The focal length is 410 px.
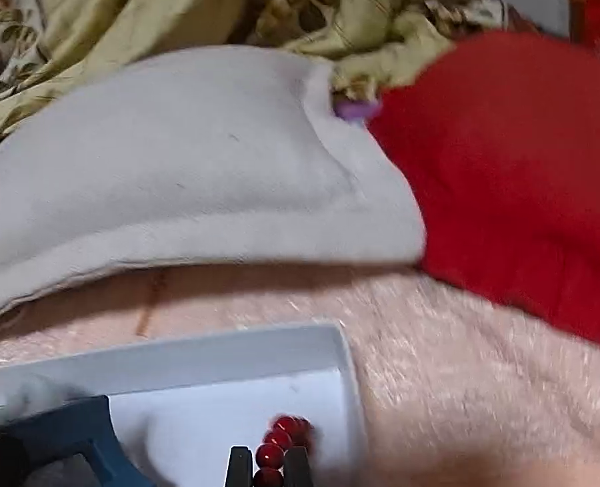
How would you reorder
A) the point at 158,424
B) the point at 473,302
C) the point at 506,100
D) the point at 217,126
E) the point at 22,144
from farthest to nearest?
1. the point at 22,144
2. the point at 506,100
3. the point at 217,126
4. the point at 473,302
5. the point at 158,424

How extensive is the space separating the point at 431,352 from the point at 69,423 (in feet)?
0.510

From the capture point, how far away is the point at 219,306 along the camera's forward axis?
0.763 feet

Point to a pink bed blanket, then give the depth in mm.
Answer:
(522, 390), 155 mm

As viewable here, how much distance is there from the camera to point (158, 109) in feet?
0.768

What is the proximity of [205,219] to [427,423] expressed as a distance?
5.50 inches

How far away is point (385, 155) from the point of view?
0.716ft

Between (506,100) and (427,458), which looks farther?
(506,100)

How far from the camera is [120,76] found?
289 millimetres

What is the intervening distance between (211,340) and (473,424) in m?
0.119

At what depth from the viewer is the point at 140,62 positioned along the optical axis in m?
0.329

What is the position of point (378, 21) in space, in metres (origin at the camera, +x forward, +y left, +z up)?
(0.663, -0.146, 0.413)

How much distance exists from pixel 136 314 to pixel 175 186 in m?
0.092

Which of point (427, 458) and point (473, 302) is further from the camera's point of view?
point (473, 302)

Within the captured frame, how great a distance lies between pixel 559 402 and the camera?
148mm

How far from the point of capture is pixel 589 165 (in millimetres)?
192

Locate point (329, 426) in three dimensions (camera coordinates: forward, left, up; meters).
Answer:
(0.163, -0.014, -0.077)

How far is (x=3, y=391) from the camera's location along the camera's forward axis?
0.189 meters
